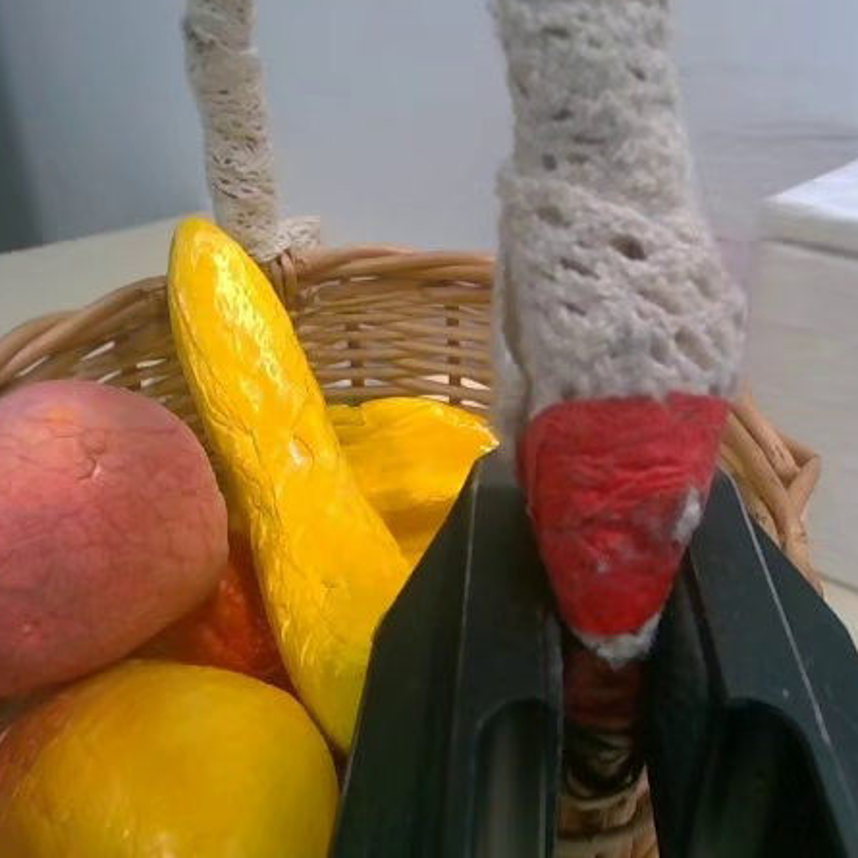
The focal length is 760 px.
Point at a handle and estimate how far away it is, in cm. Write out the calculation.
Pixel: (612, 513)
Endpoints: (497, 298), (744, 296)
Apparent size = sqrt((744 - 497)^2 + (298 - 296)^2) = 247 px
Real size ≈ 2.0 cm
Distance from the camera = focal length * real size / apparent size = 760 * 2.0 / 247 = 6.2 cm
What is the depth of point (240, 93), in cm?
20.5
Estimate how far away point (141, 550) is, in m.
0.16
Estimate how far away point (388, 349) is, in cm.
26.6
